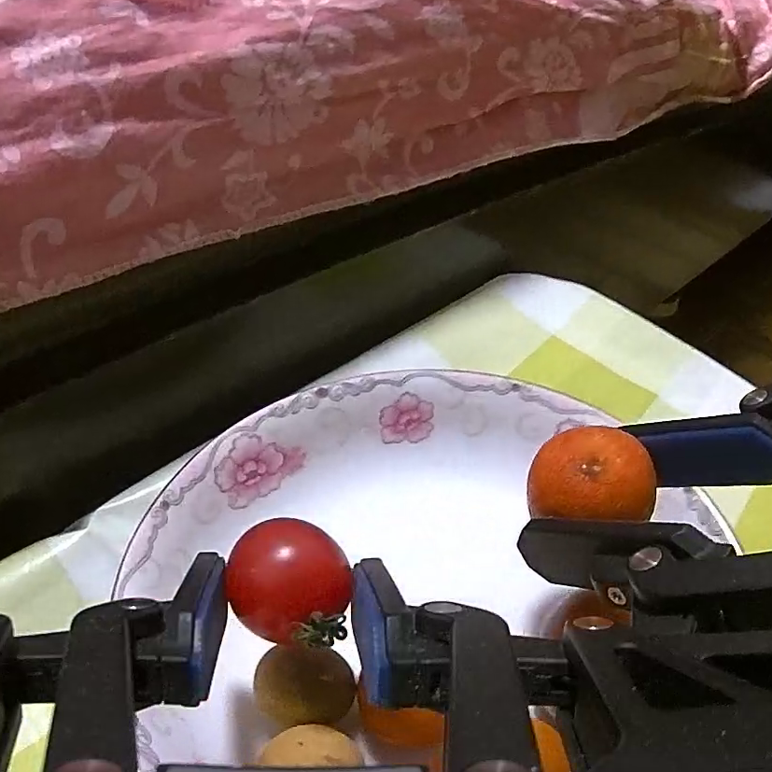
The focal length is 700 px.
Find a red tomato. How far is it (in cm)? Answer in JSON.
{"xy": [287, 581], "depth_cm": 14.4}
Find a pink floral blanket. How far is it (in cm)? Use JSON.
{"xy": [303, 17], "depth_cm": 22.2}
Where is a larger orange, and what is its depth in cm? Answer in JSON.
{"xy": [583, 471], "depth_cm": 15.6}
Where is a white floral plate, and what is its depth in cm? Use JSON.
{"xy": [413, 468], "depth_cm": 23.3}
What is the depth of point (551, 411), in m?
0.223
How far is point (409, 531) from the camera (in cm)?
21.9
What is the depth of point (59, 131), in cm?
18.7
